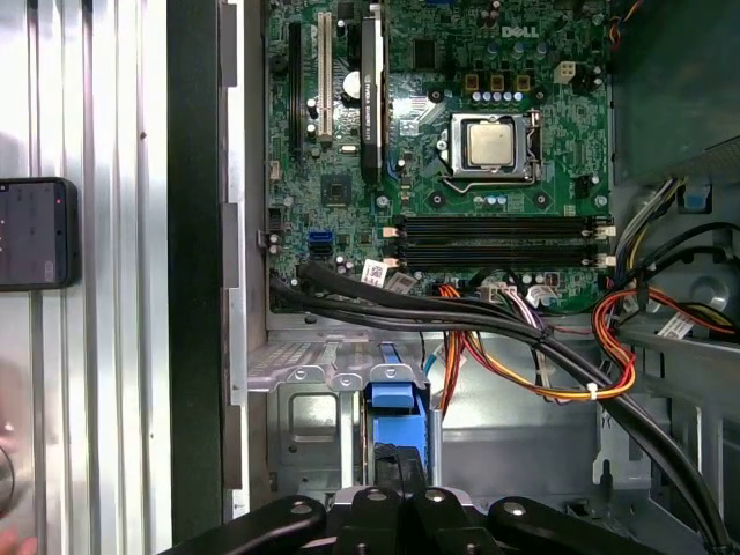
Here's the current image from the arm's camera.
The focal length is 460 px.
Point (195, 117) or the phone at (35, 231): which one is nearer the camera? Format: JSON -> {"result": "point (195, 117)"}
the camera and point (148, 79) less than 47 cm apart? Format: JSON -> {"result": true}
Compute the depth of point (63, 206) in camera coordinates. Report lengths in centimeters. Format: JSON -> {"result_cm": 32.4}
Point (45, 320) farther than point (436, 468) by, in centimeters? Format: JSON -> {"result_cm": 14.2}
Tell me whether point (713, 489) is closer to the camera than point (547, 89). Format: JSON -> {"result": true}
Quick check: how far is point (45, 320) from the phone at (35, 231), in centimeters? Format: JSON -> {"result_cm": 6.6}
